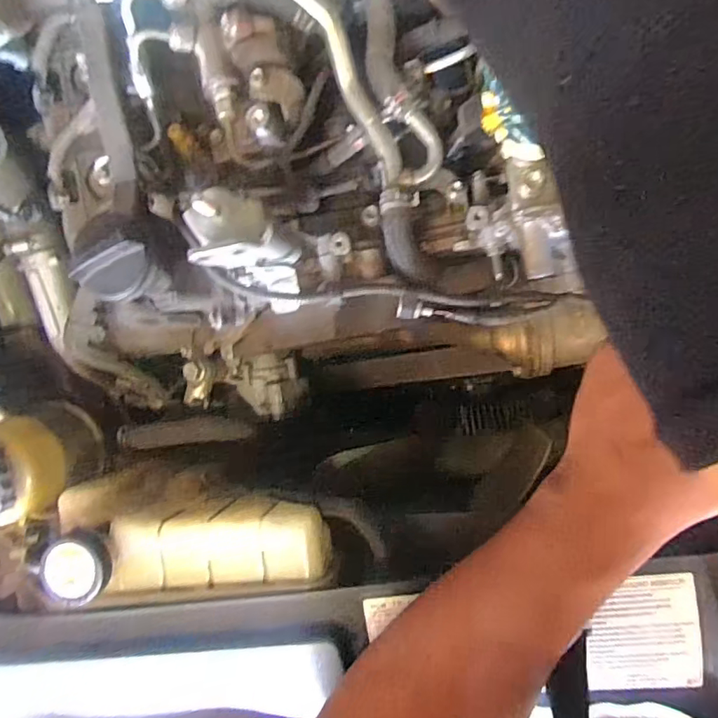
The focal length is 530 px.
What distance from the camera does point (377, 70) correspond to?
0.427 meters

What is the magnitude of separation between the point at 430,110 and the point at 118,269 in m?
0.272

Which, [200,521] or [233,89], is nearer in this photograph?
[200,521]

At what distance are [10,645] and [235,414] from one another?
268mm

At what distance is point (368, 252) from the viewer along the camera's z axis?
0.448 metres

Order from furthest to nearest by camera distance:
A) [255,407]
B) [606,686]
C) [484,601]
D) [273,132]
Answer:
[255,407] → [273,132] → [606,686] → [484,601]

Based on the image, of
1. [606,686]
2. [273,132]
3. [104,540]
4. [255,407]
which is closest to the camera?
[606,686]

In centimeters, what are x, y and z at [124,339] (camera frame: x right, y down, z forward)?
(-20.4, -1.7, 46.3)

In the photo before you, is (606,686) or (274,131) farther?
(274,131)

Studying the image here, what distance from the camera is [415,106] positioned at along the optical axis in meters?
0.426

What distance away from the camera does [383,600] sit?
362 millimetres

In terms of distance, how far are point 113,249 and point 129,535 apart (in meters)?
0.210

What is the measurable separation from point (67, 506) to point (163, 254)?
0.211m

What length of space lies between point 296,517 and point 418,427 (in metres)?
0.246

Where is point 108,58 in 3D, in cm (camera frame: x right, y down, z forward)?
(-20.2, -24.2, 42.9)

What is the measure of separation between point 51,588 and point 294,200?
0.346m

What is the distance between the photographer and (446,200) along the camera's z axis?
1.487 feet

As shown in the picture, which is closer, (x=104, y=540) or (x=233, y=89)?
(x=104, y=540)

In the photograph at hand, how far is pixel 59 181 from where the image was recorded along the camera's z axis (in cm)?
50.0

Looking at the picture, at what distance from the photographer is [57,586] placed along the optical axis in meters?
0.370

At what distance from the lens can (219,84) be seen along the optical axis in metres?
0.439

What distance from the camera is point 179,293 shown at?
1.375ft

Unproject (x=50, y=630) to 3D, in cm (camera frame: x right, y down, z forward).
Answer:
(-23.0, 20.2, 39.7)
